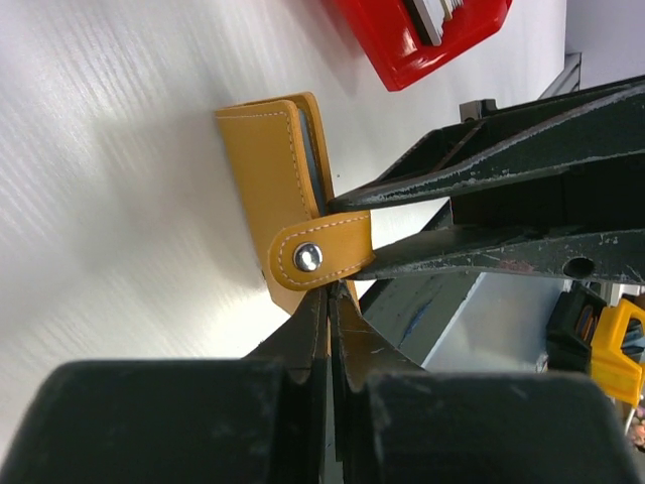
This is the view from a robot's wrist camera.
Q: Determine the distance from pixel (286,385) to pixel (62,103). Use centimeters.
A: 15.0 cm
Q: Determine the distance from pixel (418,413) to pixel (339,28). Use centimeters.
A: 24.5 cm
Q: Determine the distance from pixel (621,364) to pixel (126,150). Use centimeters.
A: 88.5 cm
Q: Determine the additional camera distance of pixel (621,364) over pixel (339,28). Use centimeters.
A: 49.2 cm
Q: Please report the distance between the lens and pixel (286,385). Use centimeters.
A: 4.0 cm
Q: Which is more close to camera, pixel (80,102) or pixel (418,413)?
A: pixel (418,413)
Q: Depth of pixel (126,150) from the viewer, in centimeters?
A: 15.9 cm
